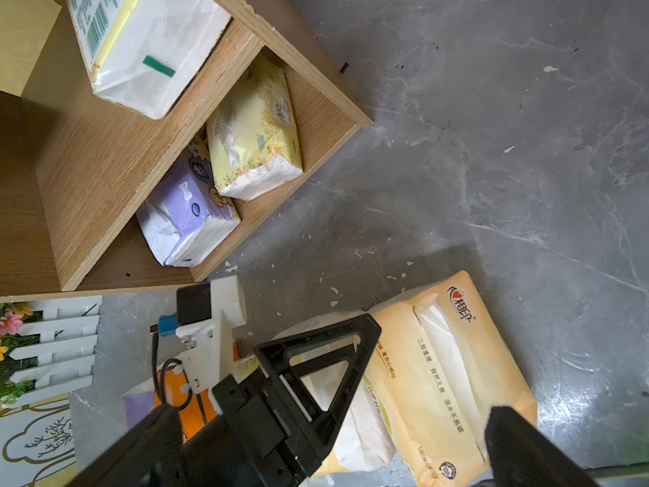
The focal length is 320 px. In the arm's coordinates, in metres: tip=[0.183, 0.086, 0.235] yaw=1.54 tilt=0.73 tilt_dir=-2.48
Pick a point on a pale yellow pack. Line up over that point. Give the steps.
Pale yellow pack: pixel (441, 372)
Spot straight below the gripper: (446, 325)
Gap right in the image ≈ -0.005 m
Gap up in the image ≈ -0.034 m
Image right, in the arm's axes = (cos(yaw), sin(yaw)) = (cos(1.54), sin(1.54)) = (0.031, 1.000)
Image up, in the arm's axes = (-sin(yaw), cos(yaw)) = (-1.000, 0.031)
Move = gap right × image right + gap up × image up = -0.005 × (0.031, 1.000) + (-0.034) × (-1.000, 0.031) = (0.034, -0.006) m
New position = tip + move = (0.183, 0.086) + (0.034, -0.006) = (0.217, 0.080) m
Length of the move = √(0.034² + (-0.006)²) = 0.035 m
Lined up before moving (within 0.02 m)? 0.035 ≥ 0.02, so no
